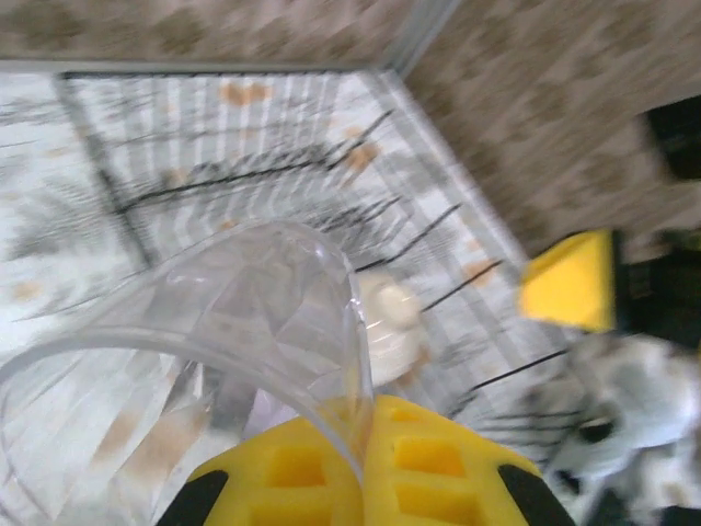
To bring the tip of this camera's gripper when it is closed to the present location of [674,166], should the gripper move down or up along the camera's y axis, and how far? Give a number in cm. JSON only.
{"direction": "up", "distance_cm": 8.3}

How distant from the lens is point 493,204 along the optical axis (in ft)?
2.553

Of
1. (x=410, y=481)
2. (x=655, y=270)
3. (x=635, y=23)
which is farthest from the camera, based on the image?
(x=635, y=23)

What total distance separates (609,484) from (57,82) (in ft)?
2.596

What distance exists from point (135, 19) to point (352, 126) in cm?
30.6

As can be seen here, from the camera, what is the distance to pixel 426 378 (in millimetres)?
486

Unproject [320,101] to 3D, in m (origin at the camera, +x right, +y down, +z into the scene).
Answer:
(-0.051, -0.244, 0.639)

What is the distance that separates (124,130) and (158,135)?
0.110ft

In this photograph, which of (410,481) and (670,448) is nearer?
(410,481)

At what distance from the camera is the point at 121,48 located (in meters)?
0.501

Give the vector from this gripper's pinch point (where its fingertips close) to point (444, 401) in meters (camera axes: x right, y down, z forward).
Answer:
(0.100, 0.122, 0.388)

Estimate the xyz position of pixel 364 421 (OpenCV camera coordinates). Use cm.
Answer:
(0.2, 2.9, 7.9)

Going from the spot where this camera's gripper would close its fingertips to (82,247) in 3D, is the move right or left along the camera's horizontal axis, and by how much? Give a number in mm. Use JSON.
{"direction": "left", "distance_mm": 239}

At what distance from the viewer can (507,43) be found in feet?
2.222

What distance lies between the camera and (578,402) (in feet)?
1.579

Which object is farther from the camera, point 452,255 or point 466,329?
point 452,255

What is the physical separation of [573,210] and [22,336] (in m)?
0.716

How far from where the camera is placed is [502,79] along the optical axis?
700mm

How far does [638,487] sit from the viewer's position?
0.564 metres

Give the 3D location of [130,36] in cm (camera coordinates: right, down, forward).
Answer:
(-26.2, -26.6, 49.5)

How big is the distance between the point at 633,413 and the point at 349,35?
68.1cm

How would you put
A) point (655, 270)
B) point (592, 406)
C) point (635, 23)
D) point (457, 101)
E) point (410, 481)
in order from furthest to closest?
1. point (457, 101)
2. point (635, 23)
3. point (592, 406)
4. point (655, 270)
5. point (410, 481)

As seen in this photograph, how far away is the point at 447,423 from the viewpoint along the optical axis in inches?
3.05

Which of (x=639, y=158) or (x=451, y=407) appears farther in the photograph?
(x=639, y=158)

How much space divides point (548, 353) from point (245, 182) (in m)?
0.482

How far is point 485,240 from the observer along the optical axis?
677mm

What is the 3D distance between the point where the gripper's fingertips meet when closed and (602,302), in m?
0.196
